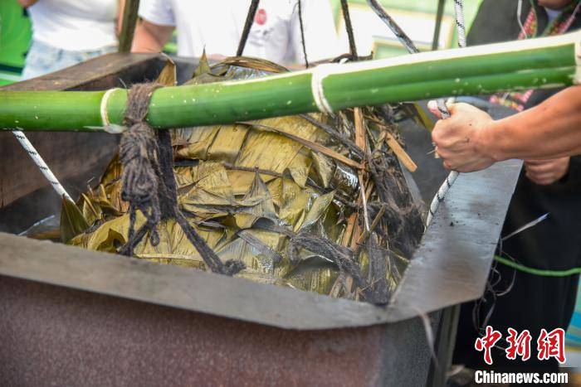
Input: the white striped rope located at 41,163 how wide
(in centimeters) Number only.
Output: 1.3
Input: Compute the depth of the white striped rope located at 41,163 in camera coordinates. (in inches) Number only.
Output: 66.2
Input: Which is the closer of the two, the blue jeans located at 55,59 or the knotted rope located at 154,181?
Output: knotted rope
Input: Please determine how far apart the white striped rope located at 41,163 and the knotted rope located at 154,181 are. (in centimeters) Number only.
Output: 36.8
